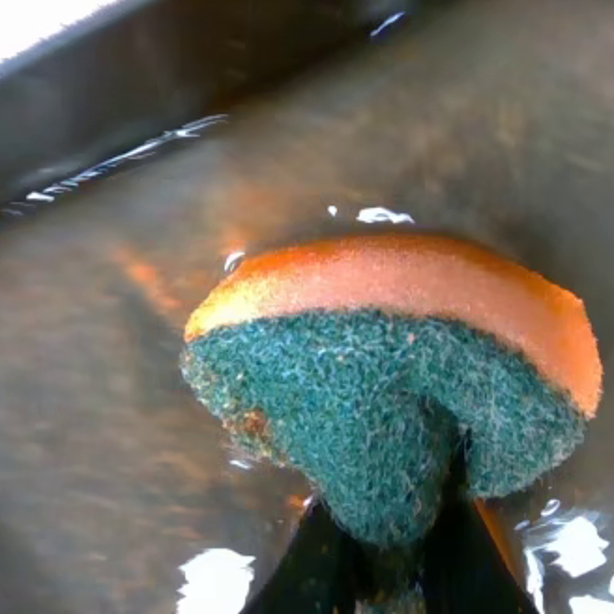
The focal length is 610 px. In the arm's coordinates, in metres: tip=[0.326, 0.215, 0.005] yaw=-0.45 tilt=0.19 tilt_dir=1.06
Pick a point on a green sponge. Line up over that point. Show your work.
Green sponge: at (350, 392)
Going straight down, the gripper lands at: (390, 493)
Gap right in the image ≈ -0.006 m
Gap up in the image ≈ 0.022 m
Image right, in the arm's axes = (cos(yaw), sin(yaw)) = (cos(-0.45), sin(-0.45)) = (0.900, -0.435)
Image up, in the arm's axes = (-sin(yaw), cos(yaw)) = (0.435, 0.900)
Move = gap right * image right + gap up * image up = -0.006 * (0.900, -0.435) + 0.022 * (0.435, 0.900) = (0.004, 0.022) m
New position = tip + move = (0.326, 0.215) + (0.004, 0.022) = (0.330, 0.237) m
Distance to move = sqrt(0.004^2 + 0.022^2) = 0.022 m
Lined up before the move (within 0.02 m)? 0.022 >= 0.02, so no
